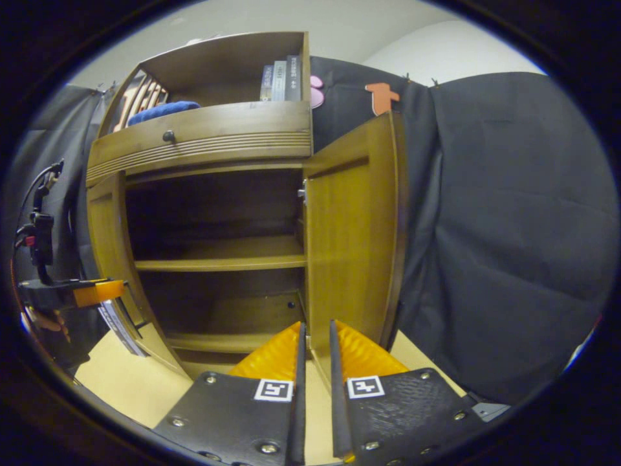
the point at (471,221) depth (centimeters) ... 68.8
real distance the point at (202,309) to the point at (485,222) (centimeters) ... 115.6
the point at (202,309) depth value (centimeters) ... 63.0
extra camera distance the point at (184,342) compared to the point at (181,155) (centimeters) ... 12.0
the point at (419,219) distance from the point at (181,155) (centimeters) ... 94.8
depth reading for the point at (275,239) (centimeters) ... 58.9
the point at (419,219) z-depth (centimeters) ... 87.9
